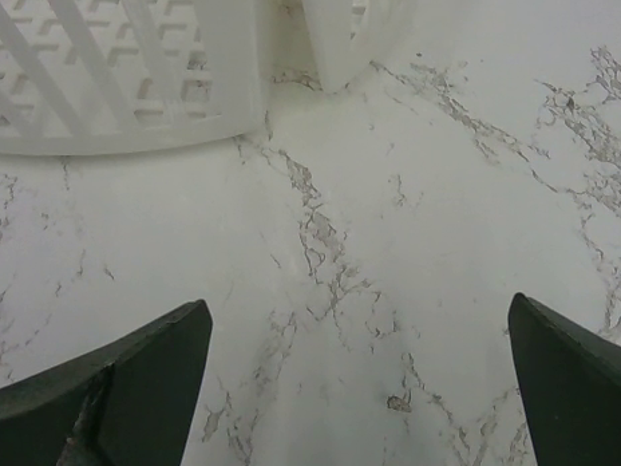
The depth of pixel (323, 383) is 20.9 centimetres.
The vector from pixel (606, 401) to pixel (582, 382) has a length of 0.9 centimetres.
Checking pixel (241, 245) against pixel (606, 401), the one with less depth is pixel (606, 401).
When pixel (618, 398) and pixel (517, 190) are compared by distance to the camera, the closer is pixel (618, 398).
